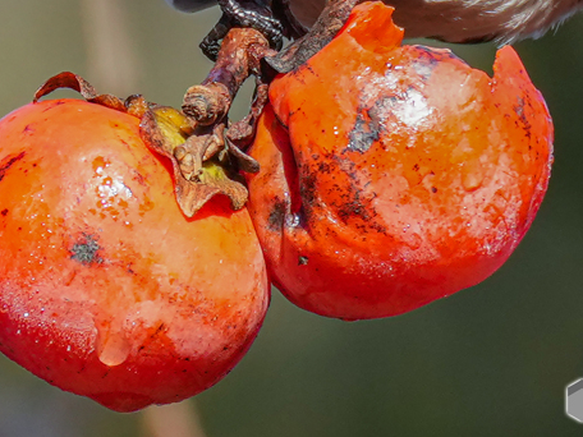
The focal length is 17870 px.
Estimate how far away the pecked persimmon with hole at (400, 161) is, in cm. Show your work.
Opposite edges: (376, 2), (376, 319)
Actual span ≈ 4.7 cm
Span in pixels = 319 − 2 = 317 px
Distance = focal length × actual span ÷ span in pixels = 17870 × 4.7 ÷ 317 = 264.9 cm
